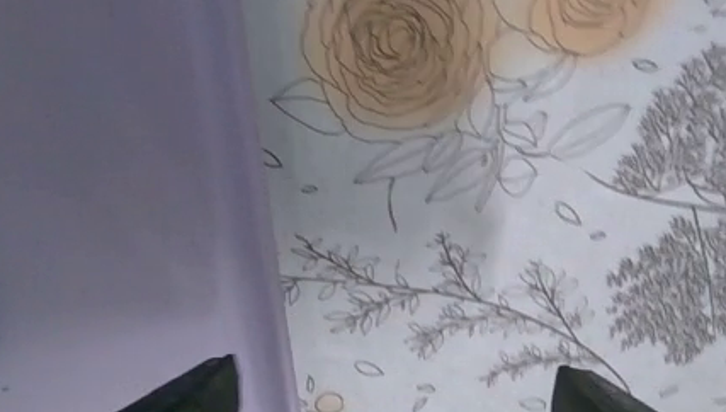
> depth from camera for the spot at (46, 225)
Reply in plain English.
I'd say 5.9 inches.
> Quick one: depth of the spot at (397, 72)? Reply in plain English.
Depth: 6.0 inches.
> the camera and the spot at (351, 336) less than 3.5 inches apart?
Nope
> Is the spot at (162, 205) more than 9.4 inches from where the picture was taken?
Nope
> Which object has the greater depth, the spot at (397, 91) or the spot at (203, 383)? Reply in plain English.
The spot at (397, 91) is further away.
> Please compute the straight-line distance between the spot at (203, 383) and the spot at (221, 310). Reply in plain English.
Around 1.6 inches.
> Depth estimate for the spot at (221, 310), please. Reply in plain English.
6.5 inches, roughly.
